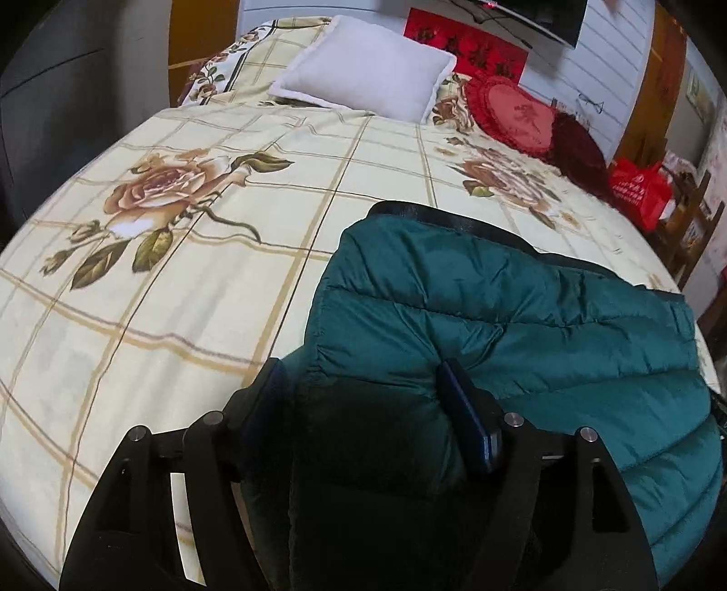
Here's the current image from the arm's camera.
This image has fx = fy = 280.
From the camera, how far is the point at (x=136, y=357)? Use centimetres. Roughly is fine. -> Approximately 13 centimetres.
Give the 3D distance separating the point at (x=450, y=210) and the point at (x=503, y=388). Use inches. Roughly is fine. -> Approximately 9 inches.
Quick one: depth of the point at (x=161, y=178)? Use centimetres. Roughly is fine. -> 26 centimetres from the camera.
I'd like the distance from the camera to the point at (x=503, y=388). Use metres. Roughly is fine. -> Roughly 0.13 metres from the viewpoint.
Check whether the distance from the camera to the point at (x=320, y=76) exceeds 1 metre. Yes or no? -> No
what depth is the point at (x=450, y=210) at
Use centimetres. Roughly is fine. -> Roughly 29 centimetres from the viewpoint.
